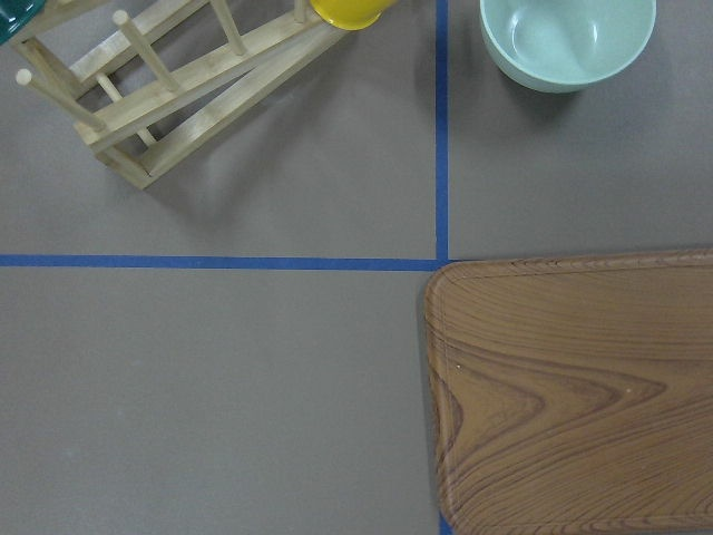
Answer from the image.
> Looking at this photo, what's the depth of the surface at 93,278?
Approx. 43.8 centimetres.
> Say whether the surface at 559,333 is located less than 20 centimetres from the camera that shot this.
No.
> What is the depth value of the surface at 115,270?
Approx. 43.8 centimetres.
